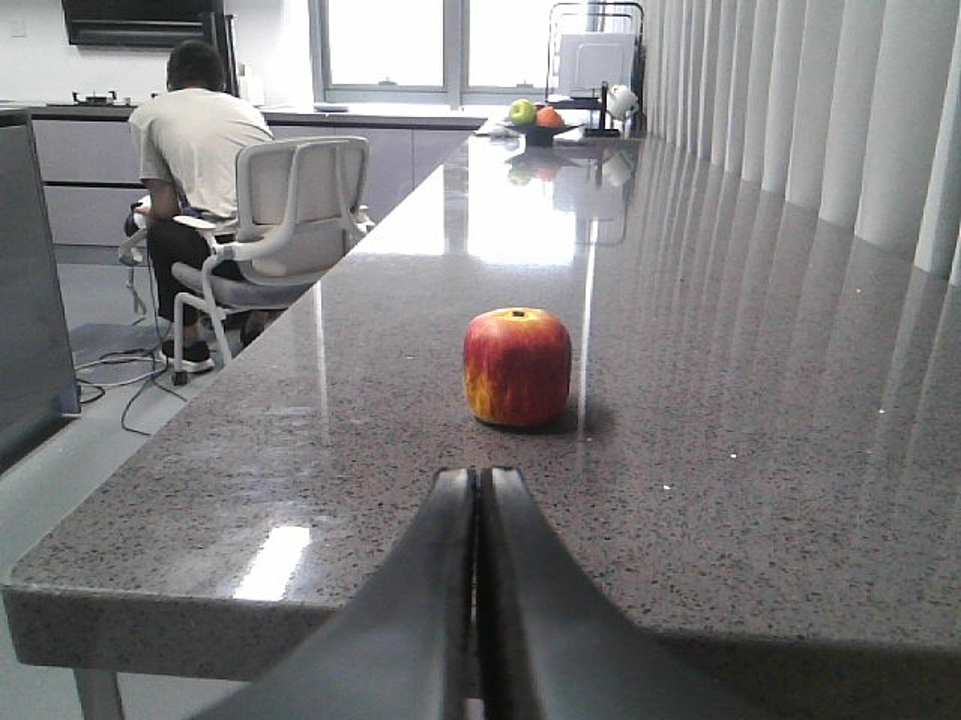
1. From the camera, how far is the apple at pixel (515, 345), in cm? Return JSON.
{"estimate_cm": 41.8}
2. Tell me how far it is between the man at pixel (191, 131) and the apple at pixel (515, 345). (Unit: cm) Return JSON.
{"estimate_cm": 215.5}
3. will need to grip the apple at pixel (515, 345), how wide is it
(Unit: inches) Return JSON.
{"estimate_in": 2.4}
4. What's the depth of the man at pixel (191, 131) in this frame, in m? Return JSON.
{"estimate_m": 2.273}
